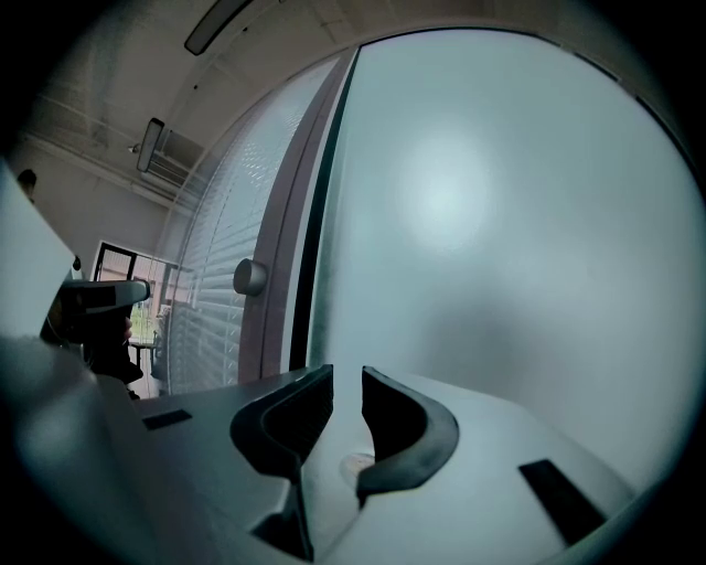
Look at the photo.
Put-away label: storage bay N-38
- Is the round knob located at [248, 275] further away from the camera than the spot at [204, 252]? Yes or no?
- no
- Now find how far the spot at [204, 252] is from the spot at [409, 313].
- about 38.3 cm
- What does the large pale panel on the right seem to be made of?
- Frosted glass or a smooth, glossy panel.
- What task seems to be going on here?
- It isn't certain, but you may be about to open or close a door or panel by its knob.
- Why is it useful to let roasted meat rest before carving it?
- Resting helps the meat hold on to its juices, so less runs out when it is cut.
- How far are the round knob located at [248, 275] and the spot at [293, 152] from each other?
- about 15.5 cm
- What is the distance between the camera and the spot at [293, 152]?
- about 16.4 cm
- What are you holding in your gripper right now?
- Your gripper doesn't seem to be holding anything, as its jaws are apart with a gap between them.
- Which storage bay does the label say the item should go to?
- The label says it should go to storage bay N-38.
